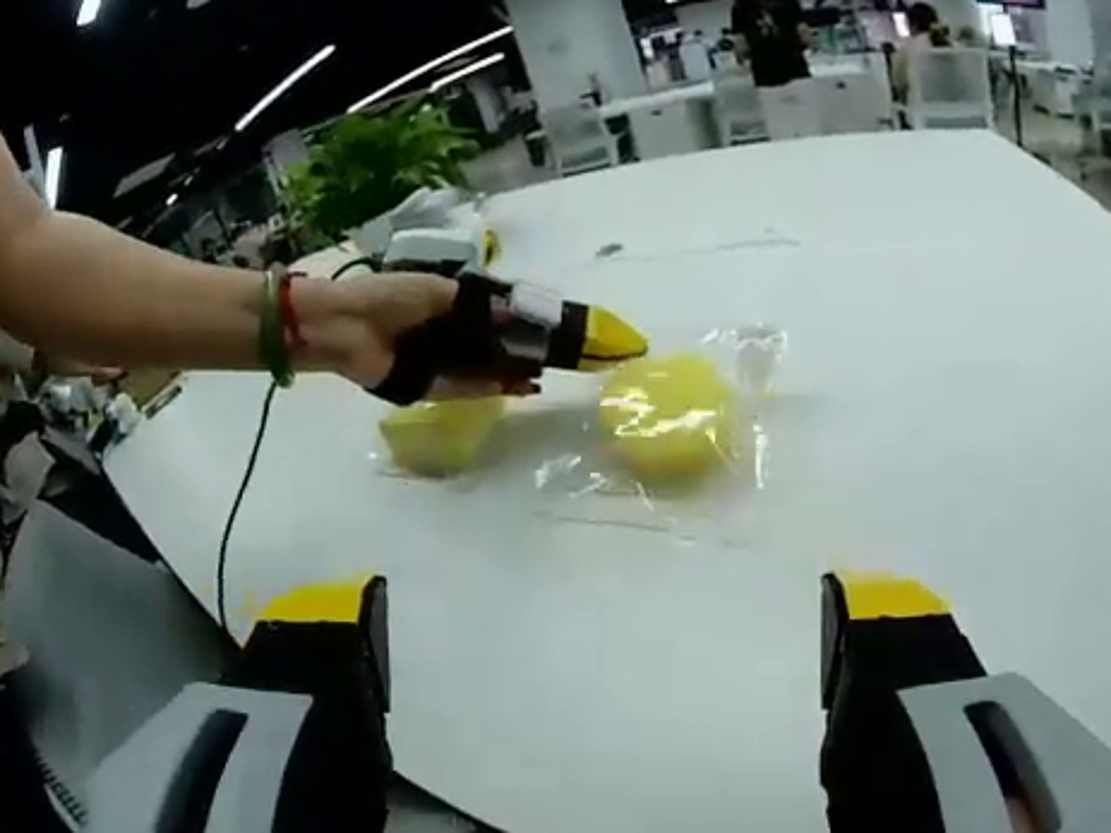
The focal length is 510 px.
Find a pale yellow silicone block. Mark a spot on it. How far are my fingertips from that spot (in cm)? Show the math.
Where the fingertips would meet: pixel (645, 567), depth ≈ 12.8 cm
Pale yellow silicone block: pixel (665, 409), depth ≈ 29.2 cm
Forward = object depth - fingertip depth = 29.2 - 12.8 = 16.4 cm
Right of the fingertips ≈ 2.5 cm
Down from the fingertips ≈ -2.7 cm
Straight-line distance = √(forward² + right² + down²) = √(16.4² + 2.5² + (-2.7)²) = 16.8 cm
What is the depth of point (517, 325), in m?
0.31
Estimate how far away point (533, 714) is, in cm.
18.8
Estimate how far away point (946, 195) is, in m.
0.53
